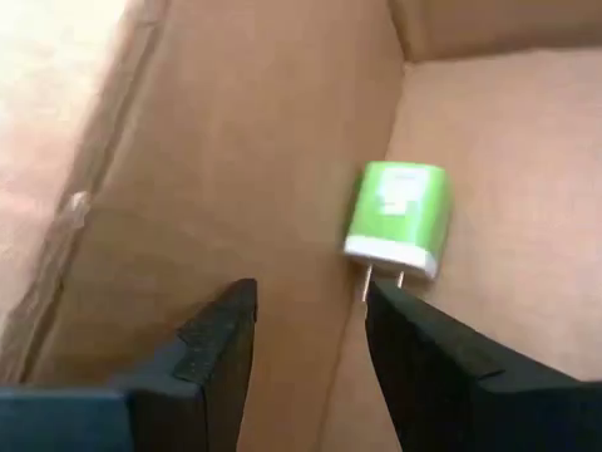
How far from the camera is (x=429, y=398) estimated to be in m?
0.073

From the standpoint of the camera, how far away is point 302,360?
144 millimetres

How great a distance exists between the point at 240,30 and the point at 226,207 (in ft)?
0.149

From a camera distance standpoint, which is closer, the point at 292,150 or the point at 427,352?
the point at 427,352

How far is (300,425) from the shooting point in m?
0.146

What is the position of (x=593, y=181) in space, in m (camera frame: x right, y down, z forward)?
(0.113, -0.017, 0.164)

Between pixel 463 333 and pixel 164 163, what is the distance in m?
0.068

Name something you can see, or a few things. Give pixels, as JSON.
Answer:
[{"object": "small green plug adapter", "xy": [400, 216]}]

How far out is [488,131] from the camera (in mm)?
186

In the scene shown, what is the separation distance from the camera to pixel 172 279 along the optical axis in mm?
91

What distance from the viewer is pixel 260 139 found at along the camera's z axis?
0.377 feet

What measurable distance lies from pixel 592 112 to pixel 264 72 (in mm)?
141

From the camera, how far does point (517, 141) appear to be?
180 mm

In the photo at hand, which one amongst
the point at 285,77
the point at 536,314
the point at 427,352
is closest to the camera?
the point at 427,352

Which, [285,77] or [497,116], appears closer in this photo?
[285,77]

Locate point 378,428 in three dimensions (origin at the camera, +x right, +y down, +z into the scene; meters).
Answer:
(0.029, 0.076, 0.155)

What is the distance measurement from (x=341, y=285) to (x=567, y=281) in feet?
0.270

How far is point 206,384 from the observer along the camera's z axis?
58mm
